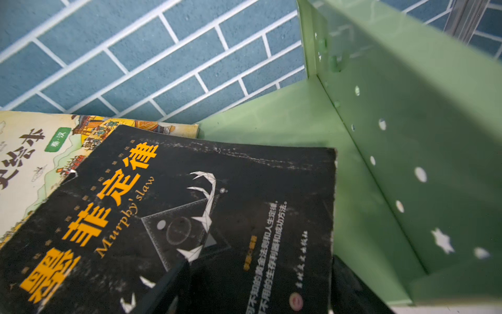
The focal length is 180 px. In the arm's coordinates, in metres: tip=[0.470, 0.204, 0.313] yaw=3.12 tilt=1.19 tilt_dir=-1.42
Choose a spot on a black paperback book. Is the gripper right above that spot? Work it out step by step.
Black paperback book: pixel (163, 200)
Where the gripper would land: (255, 265)
Error right in the picture ≈ -0.068 m
Error up in the picture ≈ 0.045 m
Picture right, in the arm's axes = (cos(yaw), sin(yaw)) = (cos(3.12), sin(3.12)) = (-1.000, 0.022)
Picture up, in the arm's axes = (-sin(yaw), cos(yaw)) = (-0.022, -1.000)
Move = error right × picture right + error up × picture up = -0.068 × (-1.000, 0.022) + 0.045 × (-0.022, -1.000) = (0.067, -0.046) m
Goal = tip + move = (0.470, 0.204) + (0.067, -0.046) = (0.537, 0.158) m
Distance to move = √(0.067² + (-0.046)²) = 0.081 m
Lined up (within 0.02 m)? 0.081 ≥ 0.02, so no
